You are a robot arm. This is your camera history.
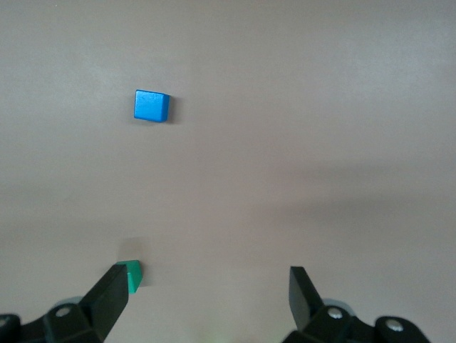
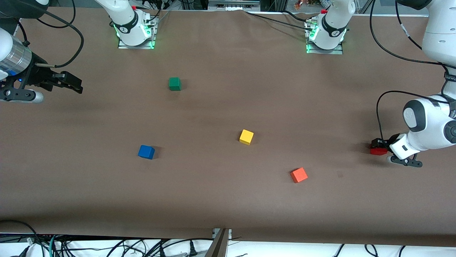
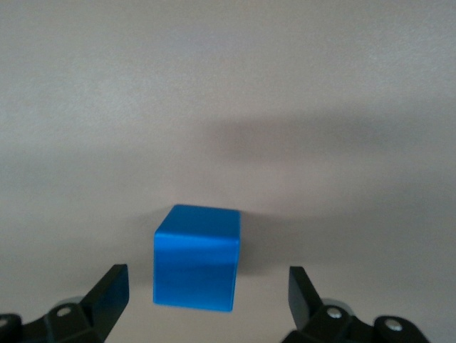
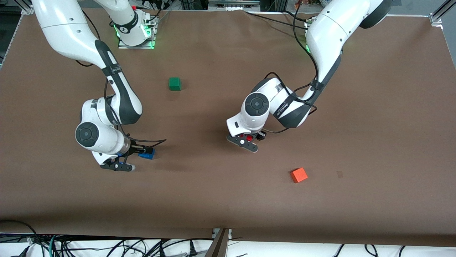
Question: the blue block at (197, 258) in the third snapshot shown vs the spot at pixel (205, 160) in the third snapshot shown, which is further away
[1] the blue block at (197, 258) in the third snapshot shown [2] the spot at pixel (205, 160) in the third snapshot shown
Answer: [2] the spot at pixel (205, 160) in the third snapshot shown

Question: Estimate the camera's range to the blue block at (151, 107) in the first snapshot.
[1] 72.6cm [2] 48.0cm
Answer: [2] 48.0cm

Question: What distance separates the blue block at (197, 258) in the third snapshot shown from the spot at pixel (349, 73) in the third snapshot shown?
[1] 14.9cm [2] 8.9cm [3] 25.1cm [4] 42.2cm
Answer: [1] 14.9cm

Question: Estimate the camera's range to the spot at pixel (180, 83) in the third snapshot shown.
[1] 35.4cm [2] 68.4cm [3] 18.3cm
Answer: [3] 18.3cm

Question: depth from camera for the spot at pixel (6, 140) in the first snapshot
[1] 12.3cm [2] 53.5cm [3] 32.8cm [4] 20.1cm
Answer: [2] 53.5cm

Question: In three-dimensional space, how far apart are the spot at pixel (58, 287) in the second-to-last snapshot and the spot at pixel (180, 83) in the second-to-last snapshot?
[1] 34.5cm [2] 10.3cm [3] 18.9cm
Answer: [3] 18.9cm

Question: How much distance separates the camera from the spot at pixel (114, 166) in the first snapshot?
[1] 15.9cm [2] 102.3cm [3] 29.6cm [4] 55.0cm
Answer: [4] 55.0cm

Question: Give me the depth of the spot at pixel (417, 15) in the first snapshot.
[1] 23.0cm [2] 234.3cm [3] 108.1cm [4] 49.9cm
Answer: [4] 49.9cm

